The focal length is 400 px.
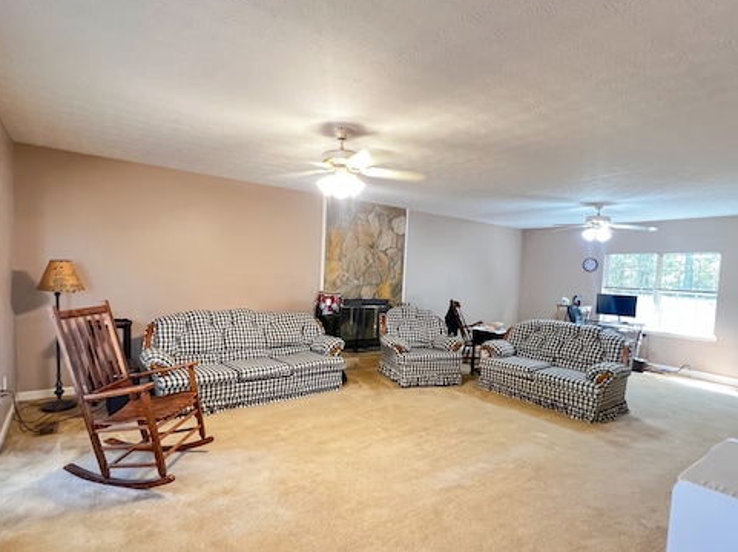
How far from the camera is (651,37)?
1.78 meters

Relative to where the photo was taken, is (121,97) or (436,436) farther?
(436,436)

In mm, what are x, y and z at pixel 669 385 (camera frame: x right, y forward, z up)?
(4022, 5590, -1501)

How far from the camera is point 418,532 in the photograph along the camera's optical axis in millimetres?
2071

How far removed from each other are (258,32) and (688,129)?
274 cm

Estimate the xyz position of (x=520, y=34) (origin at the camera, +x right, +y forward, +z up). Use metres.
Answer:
(0.62, 1.78, 1.00)

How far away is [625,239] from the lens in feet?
23.1

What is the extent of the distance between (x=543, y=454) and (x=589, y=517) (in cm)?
81

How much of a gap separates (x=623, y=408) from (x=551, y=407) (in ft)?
2.49

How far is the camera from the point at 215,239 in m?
4.74

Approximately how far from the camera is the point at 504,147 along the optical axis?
332 cm

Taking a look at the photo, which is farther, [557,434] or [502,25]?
[557,434]

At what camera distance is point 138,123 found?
2.93 meters

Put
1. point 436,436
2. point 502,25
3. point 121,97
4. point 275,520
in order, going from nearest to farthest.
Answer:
point 502,25, point 275,520, point 121,97, point 436,436

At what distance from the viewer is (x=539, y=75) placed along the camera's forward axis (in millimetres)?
2133

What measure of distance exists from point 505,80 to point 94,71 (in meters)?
2.17

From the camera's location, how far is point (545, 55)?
194cm

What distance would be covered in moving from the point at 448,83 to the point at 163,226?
3.48m

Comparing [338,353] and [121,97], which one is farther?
[338,353]

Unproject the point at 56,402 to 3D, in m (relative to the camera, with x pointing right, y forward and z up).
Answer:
(-2.93, 3.54, -1.19)

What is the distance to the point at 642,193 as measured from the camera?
473cm

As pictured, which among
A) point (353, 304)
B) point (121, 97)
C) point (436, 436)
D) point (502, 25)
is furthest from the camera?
point (353, 304)

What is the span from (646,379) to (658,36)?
18.2ft
